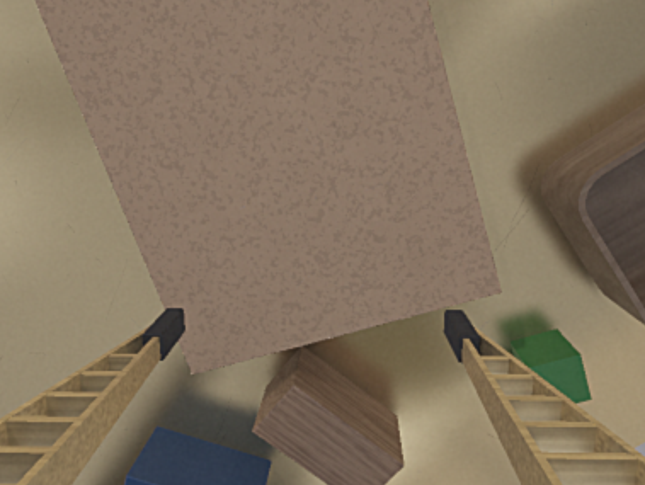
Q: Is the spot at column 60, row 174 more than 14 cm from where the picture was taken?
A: yes
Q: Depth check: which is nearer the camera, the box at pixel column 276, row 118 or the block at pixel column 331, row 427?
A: box
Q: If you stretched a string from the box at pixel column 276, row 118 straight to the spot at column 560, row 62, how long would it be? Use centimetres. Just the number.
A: 17
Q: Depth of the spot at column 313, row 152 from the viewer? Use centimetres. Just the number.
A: 23
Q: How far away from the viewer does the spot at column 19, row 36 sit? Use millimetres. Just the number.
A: 267
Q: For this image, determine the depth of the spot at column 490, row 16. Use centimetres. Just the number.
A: 25
